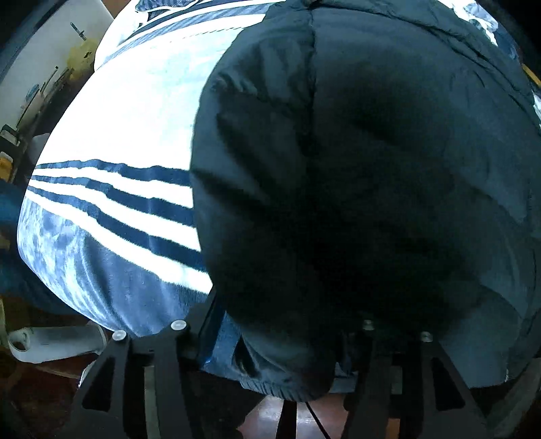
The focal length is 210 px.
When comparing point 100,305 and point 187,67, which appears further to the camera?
point 187,67

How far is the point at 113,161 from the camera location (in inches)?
6.69

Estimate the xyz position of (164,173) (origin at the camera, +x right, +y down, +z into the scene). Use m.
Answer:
(-0.087, -0.049, 0.150)

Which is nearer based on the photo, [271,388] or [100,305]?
[271,388]

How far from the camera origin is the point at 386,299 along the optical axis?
98 mm

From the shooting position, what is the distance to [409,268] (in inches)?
3.71

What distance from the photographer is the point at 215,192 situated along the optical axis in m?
0.10

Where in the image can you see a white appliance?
(54, 341)

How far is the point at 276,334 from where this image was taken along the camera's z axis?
8.4 cm

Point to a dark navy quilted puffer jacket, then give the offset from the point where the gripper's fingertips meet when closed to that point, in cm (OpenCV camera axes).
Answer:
(355,168), offset (5.0, -7.2, -2.1)

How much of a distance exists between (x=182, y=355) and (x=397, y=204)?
0.413 feet

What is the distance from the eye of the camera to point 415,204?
0.10 metres

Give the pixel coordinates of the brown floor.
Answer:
(271, 415)

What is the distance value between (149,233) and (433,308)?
0.20 meters

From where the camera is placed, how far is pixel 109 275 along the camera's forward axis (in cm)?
14.0

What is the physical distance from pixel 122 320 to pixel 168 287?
6.5 centimetres

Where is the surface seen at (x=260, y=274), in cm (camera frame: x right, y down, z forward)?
(-0.4, 1.9, 9.1)

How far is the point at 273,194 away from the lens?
4.05 inches

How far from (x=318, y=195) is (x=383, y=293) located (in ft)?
0.22

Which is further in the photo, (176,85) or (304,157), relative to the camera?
(176,85)
